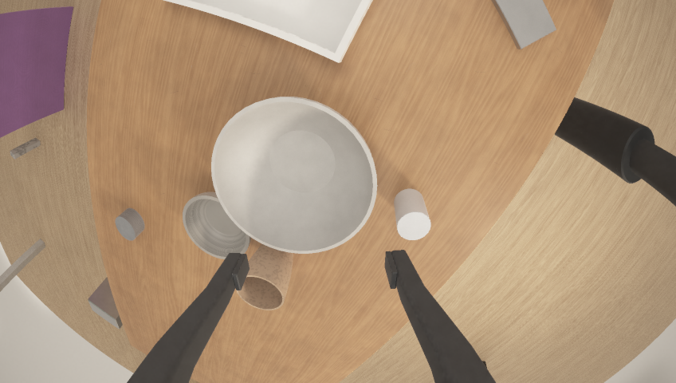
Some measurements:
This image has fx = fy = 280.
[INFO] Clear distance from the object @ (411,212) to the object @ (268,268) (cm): 14.1cm
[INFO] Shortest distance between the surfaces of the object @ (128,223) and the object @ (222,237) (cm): 12.8cm
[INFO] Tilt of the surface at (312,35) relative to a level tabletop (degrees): 0 deg
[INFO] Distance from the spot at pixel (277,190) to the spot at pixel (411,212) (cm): 16.1cm
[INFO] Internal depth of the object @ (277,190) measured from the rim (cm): 5.9cm
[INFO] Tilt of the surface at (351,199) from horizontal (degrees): 49 deg
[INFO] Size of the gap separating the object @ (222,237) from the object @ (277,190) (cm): 1.3cm
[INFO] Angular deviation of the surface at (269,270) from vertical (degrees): 2 deg
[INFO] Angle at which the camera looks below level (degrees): 62 deg
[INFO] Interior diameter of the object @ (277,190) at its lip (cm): 16.3cm
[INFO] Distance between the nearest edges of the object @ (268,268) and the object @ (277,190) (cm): 2.1cm
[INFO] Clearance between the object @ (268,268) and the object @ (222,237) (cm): 1.1cm
